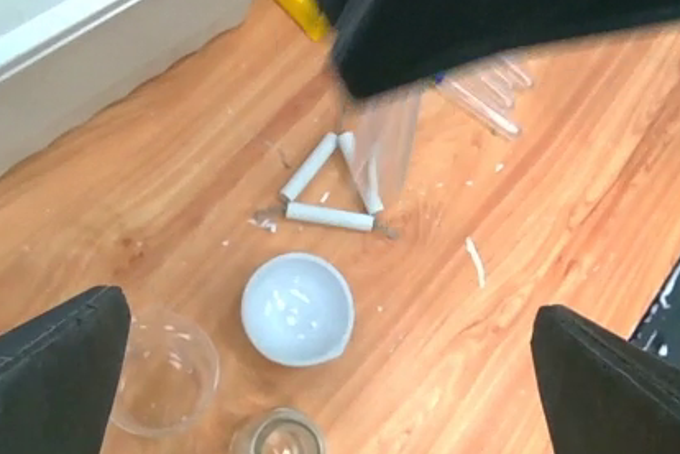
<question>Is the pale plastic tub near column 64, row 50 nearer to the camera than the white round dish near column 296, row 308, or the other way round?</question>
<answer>The pale plastic tub</answer>
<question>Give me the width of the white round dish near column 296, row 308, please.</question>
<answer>6.6 cm</answer>
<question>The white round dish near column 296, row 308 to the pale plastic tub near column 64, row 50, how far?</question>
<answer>18.5 cm</answer>
